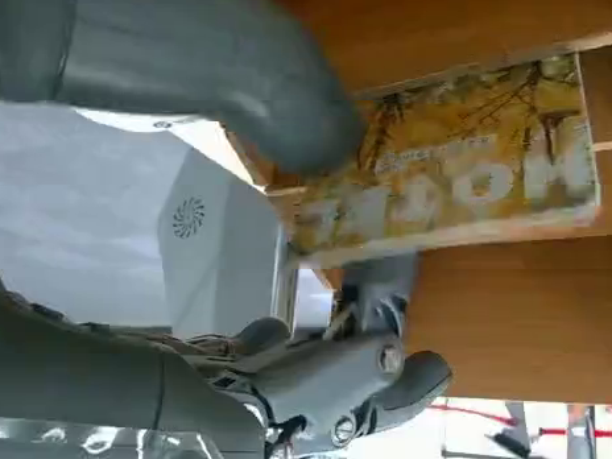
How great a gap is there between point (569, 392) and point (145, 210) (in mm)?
2760

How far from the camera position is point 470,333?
0.715 ft

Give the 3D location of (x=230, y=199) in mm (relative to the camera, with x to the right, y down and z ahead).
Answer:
(-158, -63, 1215)

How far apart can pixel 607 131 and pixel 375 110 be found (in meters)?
0.051

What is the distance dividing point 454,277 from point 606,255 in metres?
0.057

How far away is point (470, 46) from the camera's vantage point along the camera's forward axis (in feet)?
0.388

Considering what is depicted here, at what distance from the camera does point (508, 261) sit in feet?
0.725

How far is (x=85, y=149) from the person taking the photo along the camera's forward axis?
2200 mm

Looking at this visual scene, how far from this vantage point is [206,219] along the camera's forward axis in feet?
3.987

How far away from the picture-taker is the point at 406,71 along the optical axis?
12.4 cm

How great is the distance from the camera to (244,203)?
125.3cm

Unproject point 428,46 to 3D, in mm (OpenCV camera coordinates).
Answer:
(27, -40, 124)

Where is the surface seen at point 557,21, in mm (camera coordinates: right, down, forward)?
(50, -41, 110)

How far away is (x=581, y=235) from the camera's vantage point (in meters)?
0.209

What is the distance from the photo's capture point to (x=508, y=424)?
10.726 feet
